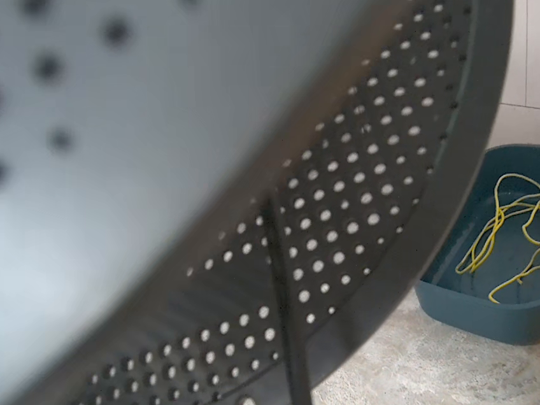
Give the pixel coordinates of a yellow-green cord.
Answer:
(531, 229)

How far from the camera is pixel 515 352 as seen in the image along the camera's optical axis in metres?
0.357

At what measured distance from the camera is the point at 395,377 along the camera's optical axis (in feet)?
1.289

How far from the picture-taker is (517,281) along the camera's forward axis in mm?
414

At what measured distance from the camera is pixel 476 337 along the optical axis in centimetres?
38.9

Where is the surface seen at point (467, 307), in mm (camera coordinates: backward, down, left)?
(-362, 89, -181)

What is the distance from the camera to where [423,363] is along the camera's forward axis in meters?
0.392

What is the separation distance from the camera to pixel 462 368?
14.49 inches

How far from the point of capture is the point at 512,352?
35.9 centimetres

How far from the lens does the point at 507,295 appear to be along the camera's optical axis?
404 millimetres

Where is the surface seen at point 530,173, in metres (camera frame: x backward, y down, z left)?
(-0.495, -0.035, -0.319)

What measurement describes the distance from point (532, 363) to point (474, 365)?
0.173ft
